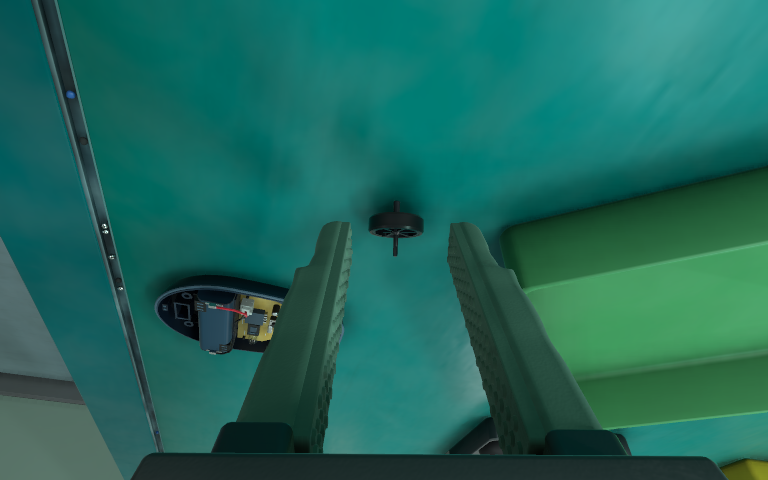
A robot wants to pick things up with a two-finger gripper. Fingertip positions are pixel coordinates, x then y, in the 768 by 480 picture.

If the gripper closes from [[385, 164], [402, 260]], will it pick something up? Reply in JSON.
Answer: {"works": true}

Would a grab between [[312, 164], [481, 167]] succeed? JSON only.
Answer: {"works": false, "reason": "misses"}

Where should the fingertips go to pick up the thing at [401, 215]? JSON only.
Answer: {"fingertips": [[344, 218], [447, 216]]}

